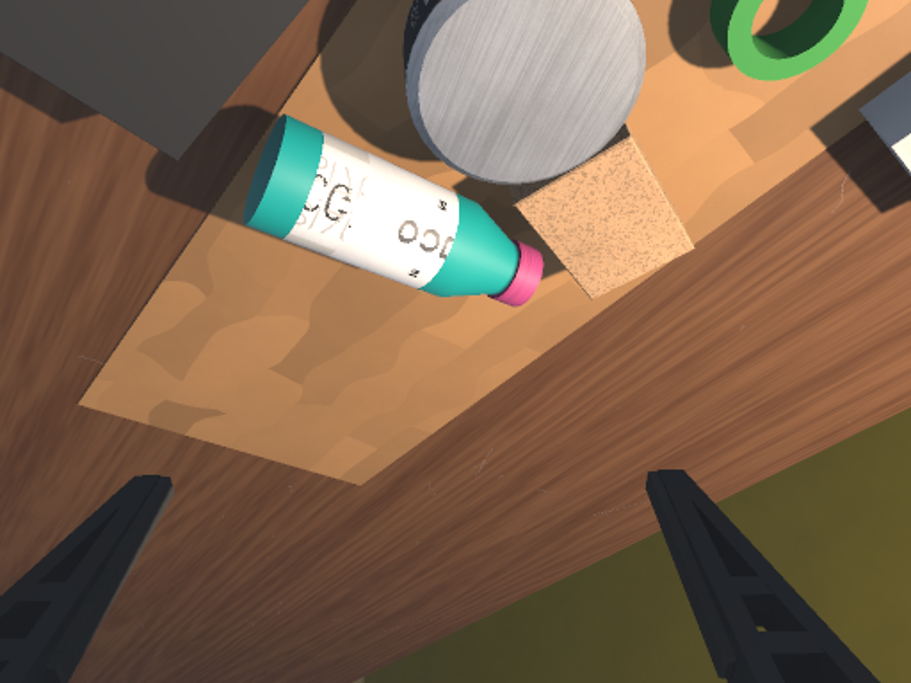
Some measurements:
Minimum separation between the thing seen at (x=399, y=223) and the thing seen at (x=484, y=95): 0.02 meters
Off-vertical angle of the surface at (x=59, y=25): 90°
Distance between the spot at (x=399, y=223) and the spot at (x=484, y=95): 0.06 meters
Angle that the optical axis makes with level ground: 39°
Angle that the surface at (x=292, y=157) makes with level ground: 57°
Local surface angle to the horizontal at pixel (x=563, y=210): 0°
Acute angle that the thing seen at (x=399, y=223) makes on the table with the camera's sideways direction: 33°
